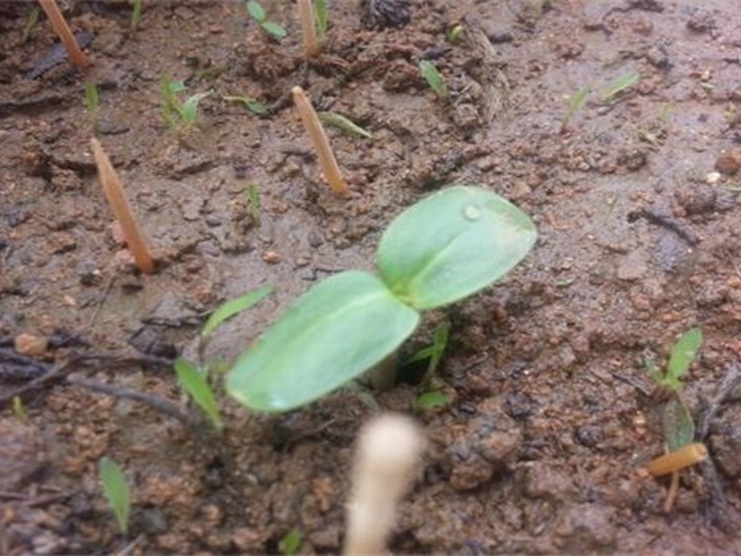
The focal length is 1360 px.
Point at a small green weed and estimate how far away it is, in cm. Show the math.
Location: (203, 370)
Opposite edges: (193, 400), (258, 287)
Size in pixels = √((258 − 193)² + (400 − 287)²) = 130 px
Real size ≈ 2.5 cm
Distance = focal length × real size / size in pixels = 1360 × 2.5 / 130 = 26.2 cm
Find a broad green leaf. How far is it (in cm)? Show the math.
Location: (322, 343)
Opposite edges: (232, 396), (396, 298)
Size in pixels = √((396 − 232)² + (396 − 298)²) = 191 px
Real size ≈ 3.5 cm
Distance = focal length × real size / size in pixels = 1360 × 3.5 / 191 = 24.9 cm
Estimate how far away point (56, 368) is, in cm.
27.8
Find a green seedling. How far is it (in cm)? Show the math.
Location: (384, 298)
Opposite edges: (236, 399), (514, 205)
Size in pixels = √((514 − 236)² + (399 − 205)²) = 339 px
Real size ≈ 6.4 cm
Distance = focal length × real size / size in pixels = 1360 × 6.4 / 339 = 25.7 cm
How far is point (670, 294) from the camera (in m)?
0.305
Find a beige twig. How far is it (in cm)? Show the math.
Location: (122, 208)
Opposite edges: (91, 138), (148, 273)
Size in pixels = √((148 − 91)² + (273 − 138)²) = 147 px
Real size ≈ 3.0 cm
Distance = focal length × real size / size in pixels = 1360 × 3.0 / 147 = 27.8 cm
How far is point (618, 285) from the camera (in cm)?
30.7
